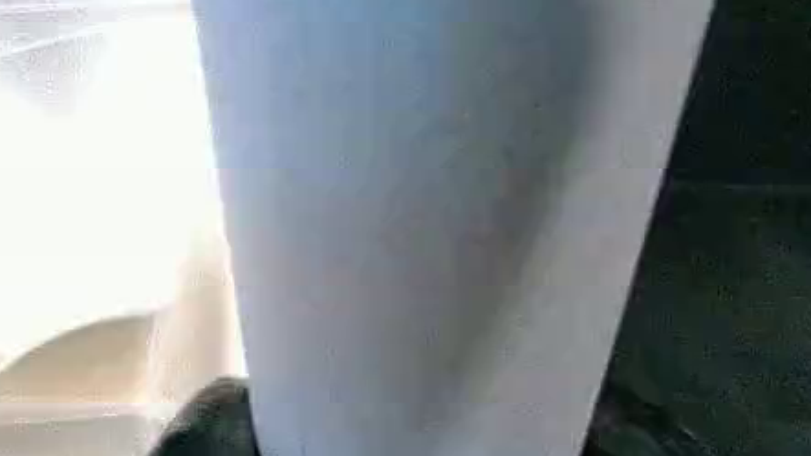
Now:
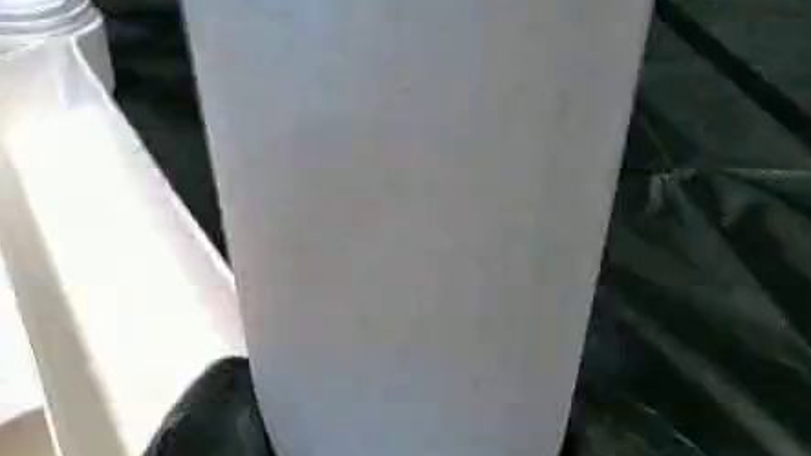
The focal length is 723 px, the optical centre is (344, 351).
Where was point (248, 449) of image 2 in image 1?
on the gripper
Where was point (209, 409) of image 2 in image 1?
on the gripper
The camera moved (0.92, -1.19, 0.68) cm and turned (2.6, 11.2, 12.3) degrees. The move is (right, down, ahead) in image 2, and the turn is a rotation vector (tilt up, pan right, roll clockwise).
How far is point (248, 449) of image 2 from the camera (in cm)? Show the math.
In image 1: it moves with the camera, so can't triangulate
Depth ≈ 7.3 cm
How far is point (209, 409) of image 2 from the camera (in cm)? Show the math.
In image 1: it moves with the camera, so can't triangulate
Depth ≈ 7.6 cm
